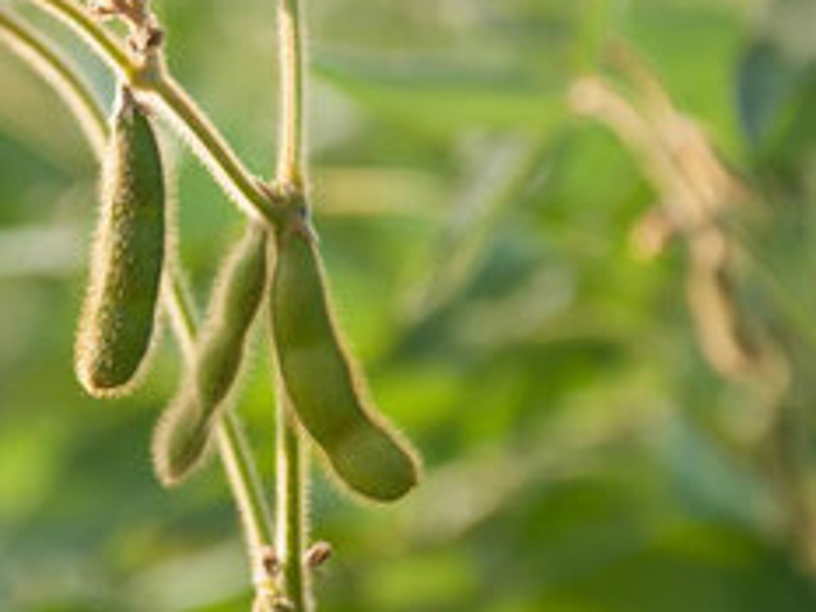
**Question:** Need depth of the cluster of soybean pod at x=229, y=302 from the camera.
1) 6.4 inches 2) 20.2 inches 3) 11.4 inches
**Answer:** 2

**Question:** From this vantage point, how far off is the surface at x=141, y=278?
1) 5.2 inches 2) 10.2 inches 3) 19.9 inches
**Answer:** 3

**Question:** I'm wondering how far the curved stem at x=173, y=292 is from the fuzzy green pod at x=124, y=257.
1) 1.0 inches 2) 4.2 inches 3) 2.1 inches
**Answer:** 3

**Question:** What's the 3D distance the cluster of soybean pod at x=229, y=302 to the surface at x=141, y=278?
**Answer:** 0.6 inches

**Question:** Is the separation between the curved stem at x=173, y=292 and the camera under 50 inches?
1) Yes 2) No
**Answer:** 1

**Question:** Compute the depth of the fuzzy green pod at x=124, y=257 in camera coordinates.
1) 5.9 inches 2) 10.8 inches 3) 19.9 inches
**Answer:** 3

